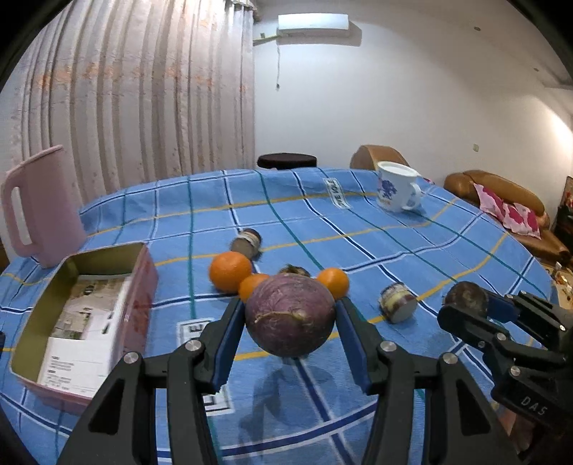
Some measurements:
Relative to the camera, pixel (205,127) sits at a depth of 1519 millimeters.
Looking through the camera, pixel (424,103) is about 1806 millimeters away.
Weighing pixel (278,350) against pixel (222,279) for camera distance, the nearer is pixel (278,350).
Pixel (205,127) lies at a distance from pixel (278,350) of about 1878 millimeters.
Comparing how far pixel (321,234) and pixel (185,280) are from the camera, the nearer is pixel (185,280).
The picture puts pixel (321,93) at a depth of 2054 millimeters.
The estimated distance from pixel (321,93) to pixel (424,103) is 1249 millimeters.
